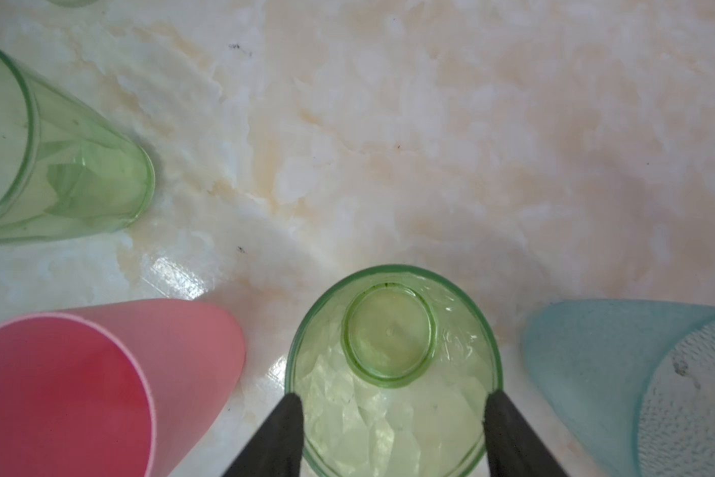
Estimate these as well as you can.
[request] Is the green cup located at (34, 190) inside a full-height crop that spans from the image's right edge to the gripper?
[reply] no
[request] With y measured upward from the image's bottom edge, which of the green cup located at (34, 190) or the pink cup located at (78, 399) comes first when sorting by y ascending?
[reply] the pink cup
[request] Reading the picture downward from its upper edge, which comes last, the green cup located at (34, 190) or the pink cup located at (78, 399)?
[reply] the pink cup
